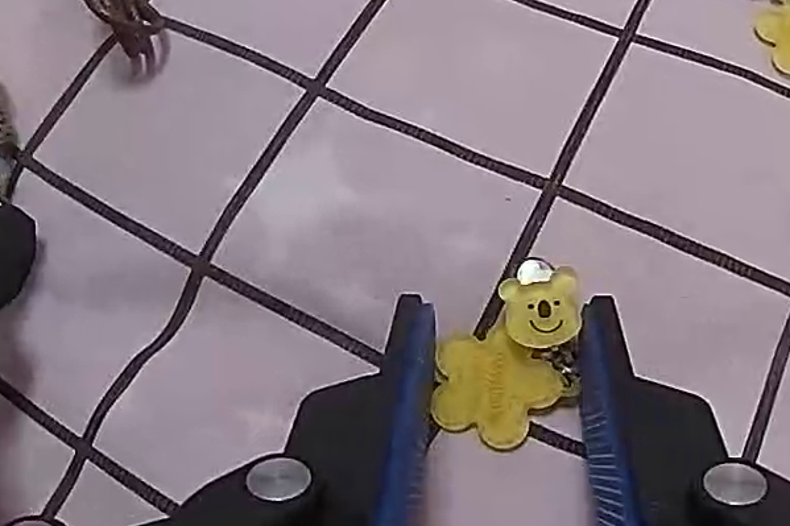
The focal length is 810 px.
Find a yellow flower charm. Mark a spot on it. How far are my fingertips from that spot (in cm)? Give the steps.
Where the fingertips would meet: at (508, 366), depth ≈ 12.9 cm
Yellow flower charm: at (493, 384), depth ≈ 11.5 cm
Ahead = object depth - fingertip depth = 11.5 - 12.9 = -1.4 cm
Right of the fingertips ≈ -0.2 cm
Down from the fingertips ≈ -0.1 cm
Total distance = √(ahead² + right² + down²) = √((-1.4)² + (-0.2)² + (-0.1)²) = 1.4 cm
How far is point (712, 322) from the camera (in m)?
0.122
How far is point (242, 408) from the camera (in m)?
0.112
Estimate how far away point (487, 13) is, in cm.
15.8
